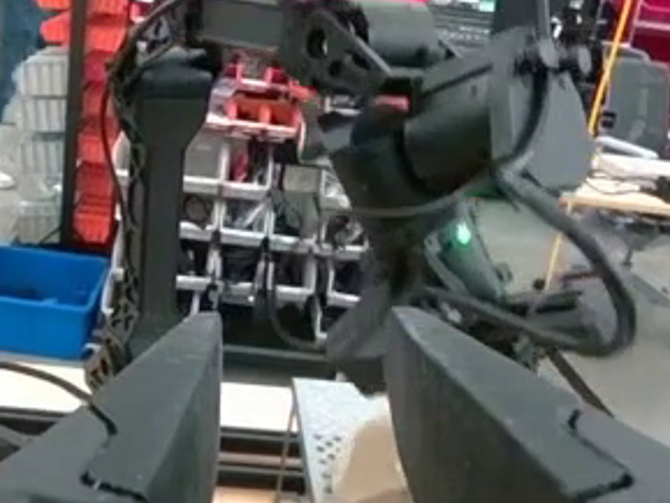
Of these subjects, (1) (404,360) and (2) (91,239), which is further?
(2) (91,239)

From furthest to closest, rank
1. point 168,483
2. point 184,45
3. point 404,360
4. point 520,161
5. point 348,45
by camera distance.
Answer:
1. point 184,45
2. point 348,45
3. point 520,161
4. point 404,360
5. point 168,483

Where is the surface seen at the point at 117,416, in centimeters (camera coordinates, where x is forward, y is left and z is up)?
(7.0, 2.1, -1.6)

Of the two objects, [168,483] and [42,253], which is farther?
[42,253]

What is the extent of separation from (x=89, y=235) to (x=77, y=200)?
142 mm

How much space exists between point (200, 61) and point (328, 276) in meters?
1.899

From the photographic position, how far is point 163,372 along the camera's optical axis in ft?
0.265

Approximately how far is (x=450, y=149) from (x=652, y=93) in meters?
3.568

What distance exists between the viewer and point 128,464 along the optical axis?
2.39 inches

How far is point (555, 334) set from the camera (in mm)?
379

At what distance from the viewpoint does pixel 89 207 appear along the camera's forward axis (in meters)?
2.757

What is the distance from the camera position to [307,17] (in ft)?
1.375

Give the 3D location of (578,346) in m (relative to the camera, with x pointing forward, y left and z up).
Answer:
(0.375, -0.113, -0.044)

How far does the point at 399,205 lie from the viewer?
1.331 ft

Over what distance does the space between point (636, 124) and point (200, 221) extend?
6.978 feet

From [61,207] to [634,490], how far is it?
2924mm

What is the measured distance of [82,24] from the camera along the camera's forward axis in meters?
2.513

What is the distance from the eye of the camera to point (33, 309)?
2301mm

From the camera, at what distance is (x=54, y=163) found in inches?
110.79

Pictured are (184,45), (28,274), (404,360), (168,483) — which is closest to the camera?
(168,483)

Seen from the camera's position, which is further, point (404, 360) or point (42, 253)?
point (42, 253)

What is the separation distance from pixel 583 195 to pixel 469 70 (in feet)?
7.306

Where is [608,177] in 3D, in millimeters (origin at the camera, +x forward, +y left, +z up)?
(2749, -941, 265)
